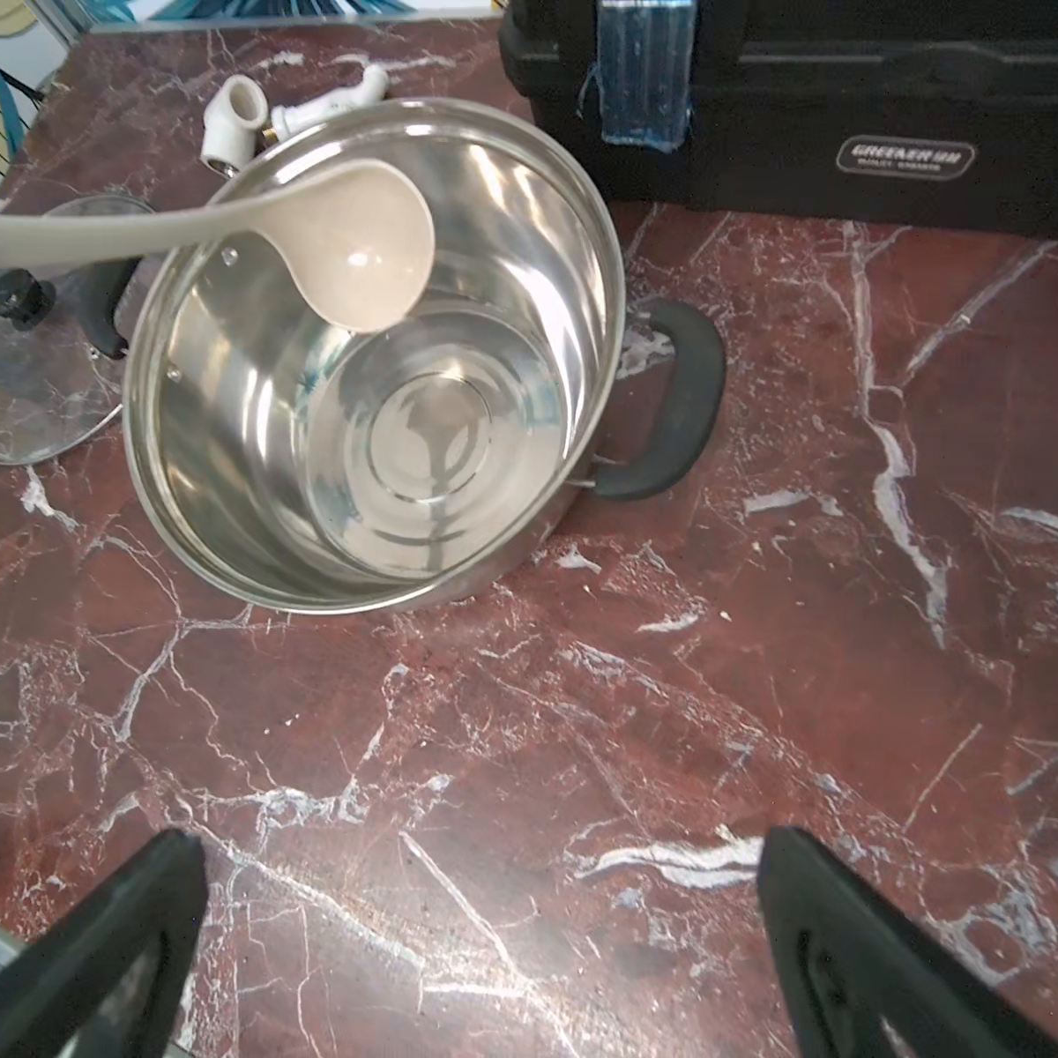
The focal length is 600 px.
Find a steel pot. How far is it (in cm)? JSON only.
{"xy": [356, 472], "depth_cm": 40.2}
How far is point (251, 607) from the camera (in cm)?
39.6
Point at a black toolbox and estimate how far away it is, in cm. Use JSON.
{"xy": [1009, 115], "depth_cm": 27.2}
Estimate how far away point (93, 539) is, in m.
0.445
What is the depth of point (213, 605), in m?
0.404
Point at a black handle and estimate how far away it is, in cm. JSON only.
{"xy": [691, 402], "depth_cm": 22.9}
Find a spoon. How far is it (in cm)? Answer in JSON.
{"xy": [350, 229], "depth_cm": 32.2}
